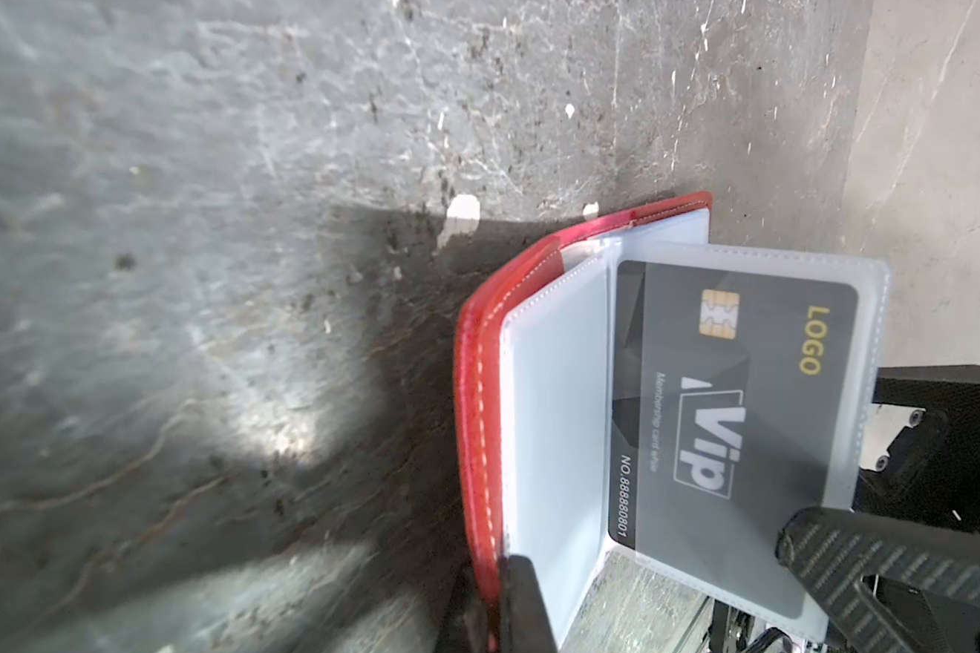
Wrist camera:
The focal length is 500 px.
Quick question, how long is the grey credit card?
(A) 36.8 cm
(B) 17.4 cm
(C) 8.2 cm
(C) 8.2 cm
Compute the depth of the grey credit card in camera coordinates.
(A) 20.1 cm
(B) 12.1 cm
(B) 12.1 cm
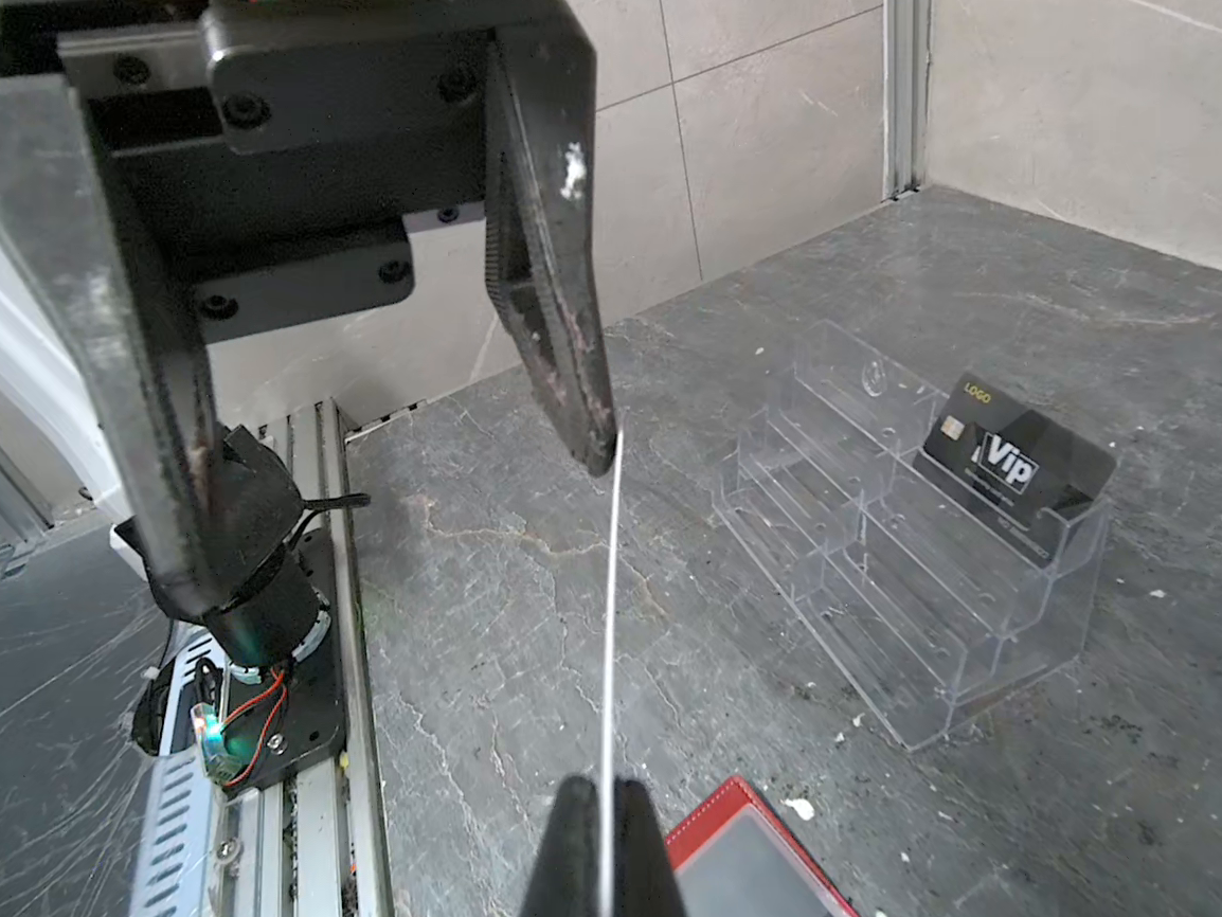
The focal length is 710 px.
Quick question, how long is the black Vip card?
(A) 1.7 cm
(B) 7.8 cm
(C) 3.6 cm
(B) 7.8 cm
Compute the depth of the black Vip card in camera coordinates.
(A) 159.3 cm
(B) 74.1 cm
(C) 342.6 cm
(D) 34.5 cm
(D) 34.5 cm
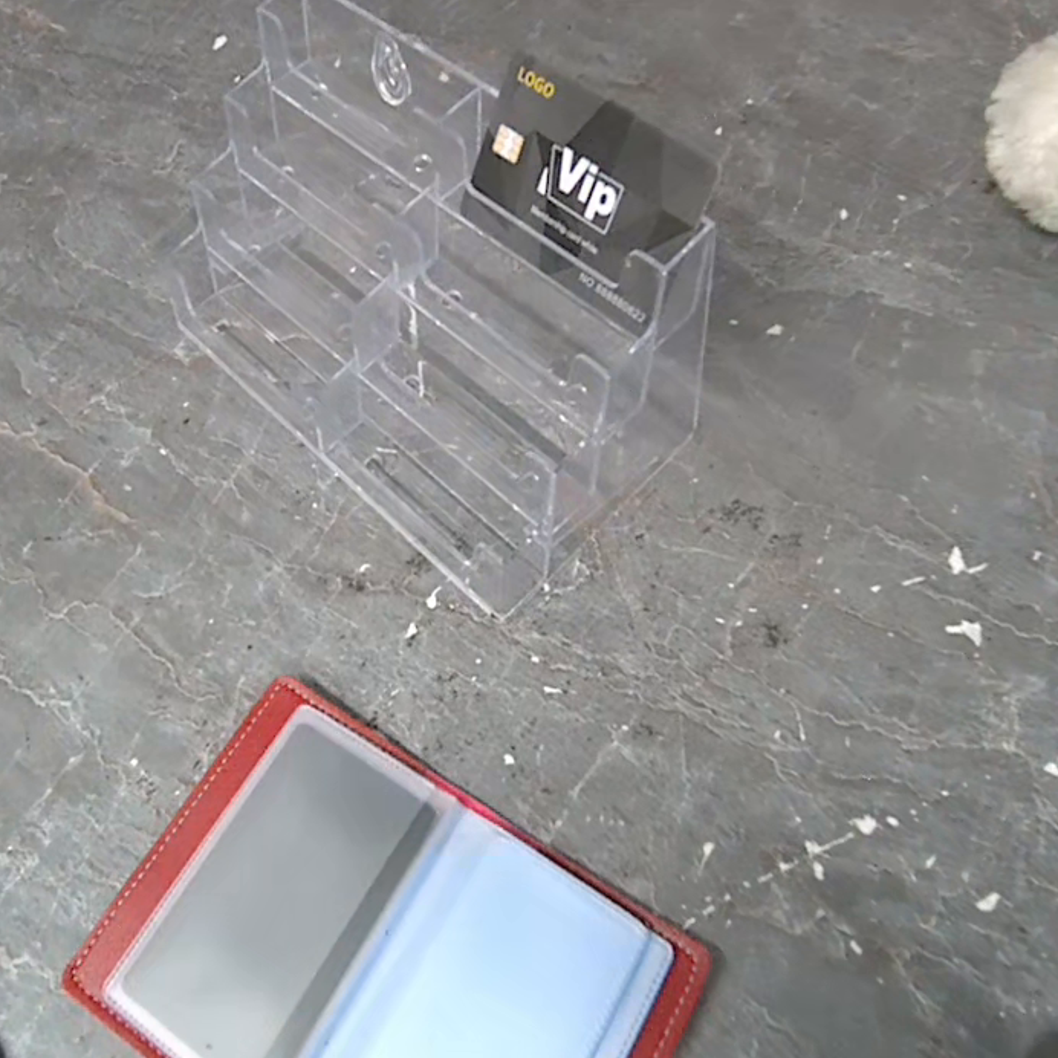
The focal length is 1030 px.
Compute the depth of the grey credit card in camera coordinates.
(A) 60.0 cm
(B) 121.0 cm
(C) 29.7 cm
(C) 29.7 cm
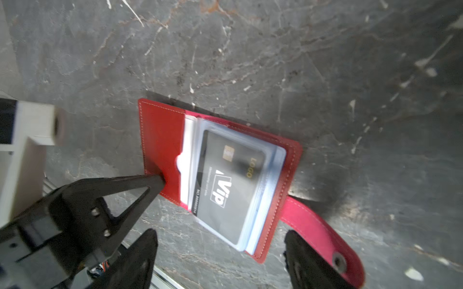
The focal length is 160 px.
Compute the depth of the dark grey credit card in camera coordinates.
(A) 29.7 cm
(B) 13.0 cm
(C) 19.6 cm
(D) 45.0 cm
(B) 13.0 cm
